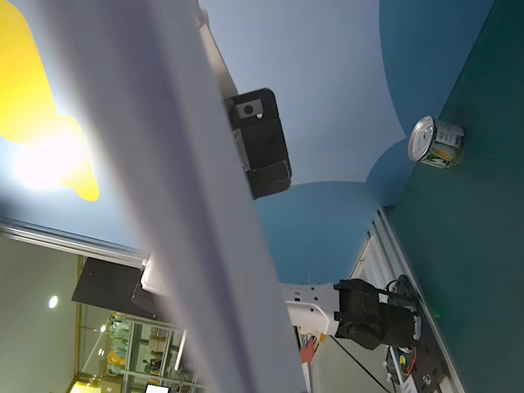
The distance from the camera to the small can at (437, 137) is 0.601 m.
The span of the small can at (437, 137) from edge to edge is 0.092 m.
